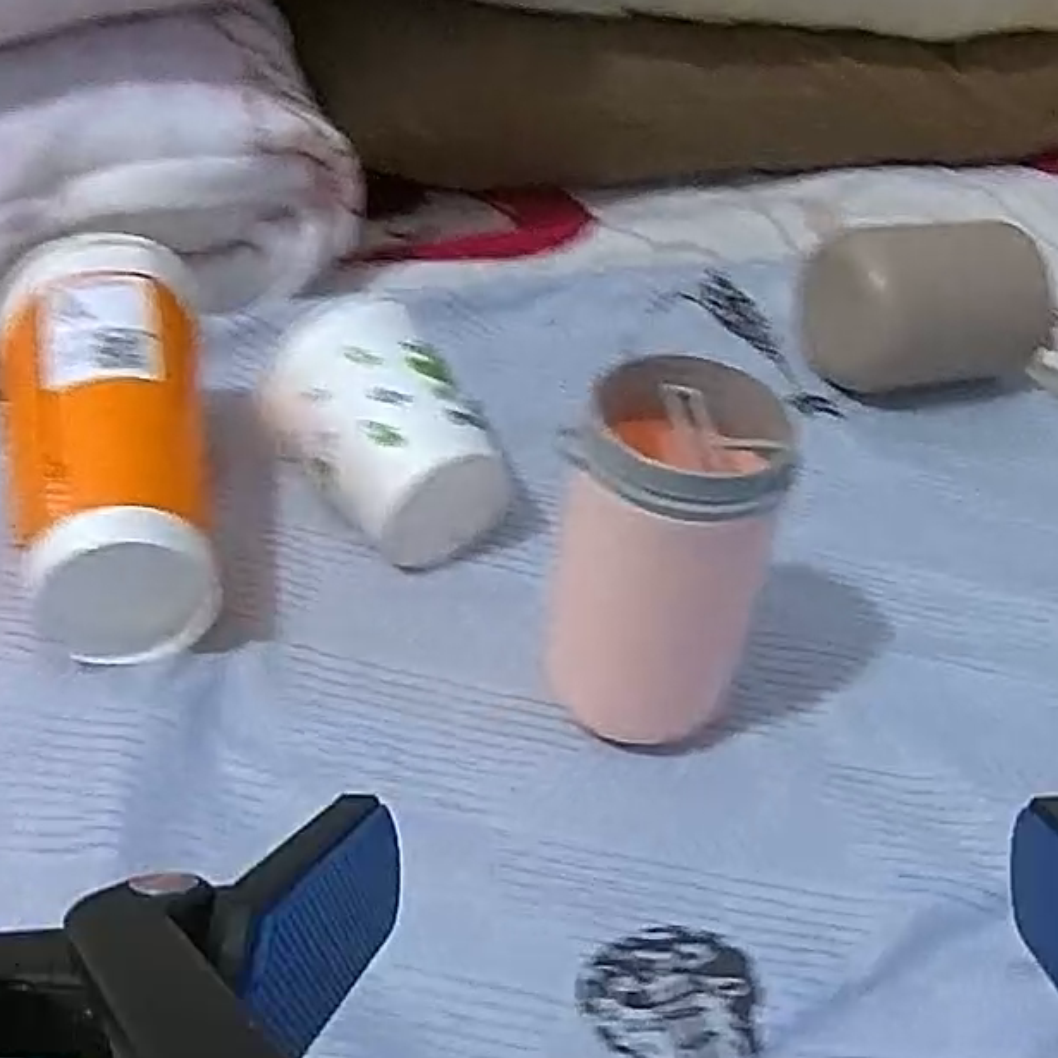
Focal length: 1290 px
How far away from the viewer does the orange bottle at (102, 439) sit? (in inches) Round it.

15 in

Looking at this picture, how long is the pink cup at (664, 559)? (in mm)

122 mm

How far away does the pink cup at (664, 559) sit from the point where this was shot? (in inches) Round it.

14 in

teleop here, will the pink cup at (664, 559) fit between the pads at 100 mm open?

yes

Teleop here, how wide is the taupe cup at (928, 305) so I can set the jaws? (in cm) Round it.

8 cm

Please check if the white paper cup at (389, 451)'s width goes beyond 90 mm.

no

